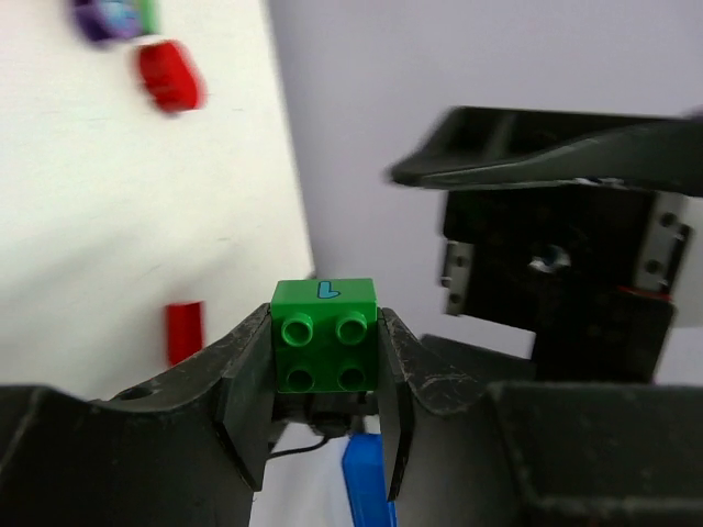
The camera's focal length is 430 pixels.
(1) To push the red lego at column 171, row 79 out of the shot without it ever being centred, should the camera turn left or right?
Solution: Right
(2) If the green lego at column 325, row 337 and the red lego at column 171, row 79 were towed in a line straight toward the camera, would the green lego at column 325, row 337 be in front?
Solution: Yes
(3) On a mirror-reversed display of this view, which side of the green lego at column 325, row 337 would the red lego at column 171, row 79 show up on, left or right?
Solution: Right
